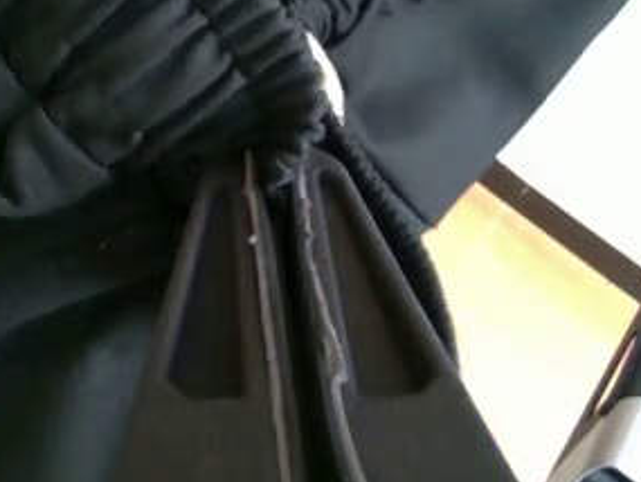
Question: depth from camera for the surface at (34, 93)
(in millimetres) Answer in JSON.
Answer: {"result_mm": 112}

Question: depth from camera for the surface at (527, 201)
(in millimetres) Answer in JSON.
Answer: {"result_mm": 1615}

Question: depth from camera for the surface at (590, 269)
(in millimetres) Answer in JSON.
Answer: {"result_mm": 1646}

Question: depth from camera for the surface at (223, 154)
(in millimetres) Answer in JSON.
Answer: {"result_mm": 122}

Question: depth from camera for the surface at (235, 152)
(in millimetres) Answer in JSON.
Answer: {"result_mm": 122}

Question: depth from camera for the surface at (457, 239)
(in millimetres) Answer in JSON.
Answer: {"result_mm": 1588}

